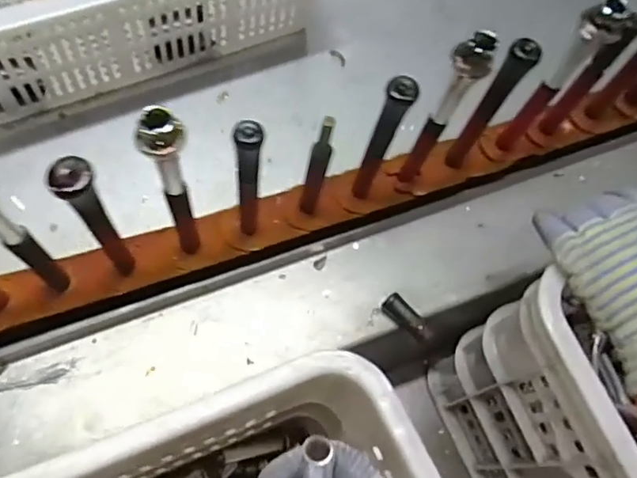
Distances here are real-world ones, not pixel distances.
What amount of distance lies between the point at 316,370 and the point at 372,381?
3.6 centimetres

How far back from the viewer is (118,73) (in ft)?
1.784

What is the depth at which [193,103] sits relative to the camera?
0.561 metres

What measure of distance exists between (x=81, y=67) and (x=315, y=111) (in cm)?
23.8

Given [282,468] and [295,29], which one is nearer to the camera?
[282,468]

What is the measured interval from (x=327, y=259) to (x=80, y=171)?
246mm

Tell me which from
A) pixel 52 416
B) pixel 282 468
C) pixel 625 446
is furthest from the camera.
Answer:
pixel 52 416

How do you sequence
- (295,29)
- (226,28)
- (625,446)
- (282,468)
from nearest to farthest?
(282,468) < (625,446) < (226,28) < (295,29)

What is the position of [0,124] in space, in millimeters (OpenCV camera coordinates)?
(-314, -113, 518)

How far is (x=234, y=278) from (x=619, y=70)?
16.75 inches

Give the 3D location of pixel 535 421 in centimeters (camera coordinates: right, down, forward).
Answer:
(17.6, 14.9, 45.6)

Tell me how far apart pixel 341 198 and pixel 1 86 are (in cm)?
32.9

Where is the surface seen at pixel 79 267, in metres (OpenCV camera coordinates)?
(-0.197, 0.023, 0.438)

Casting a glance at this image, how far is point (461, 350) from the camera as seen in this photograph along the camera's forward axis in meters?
0.557

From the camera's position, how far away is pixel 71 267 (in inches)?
17.18

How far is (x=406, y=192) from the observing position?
513mm

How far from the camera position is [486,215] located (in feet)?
1.794

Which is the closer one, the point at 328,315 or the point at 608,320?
the point at 608,320

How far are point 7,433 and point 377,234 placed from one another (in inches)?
13.80

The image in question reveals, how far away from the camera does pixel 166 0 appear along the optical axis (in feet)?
1.600

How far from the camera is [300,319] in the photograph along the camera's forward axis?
0.461 m

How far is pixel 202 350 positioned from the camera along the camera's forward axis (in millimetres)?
444

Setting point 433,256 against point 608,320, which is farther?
point 433,256
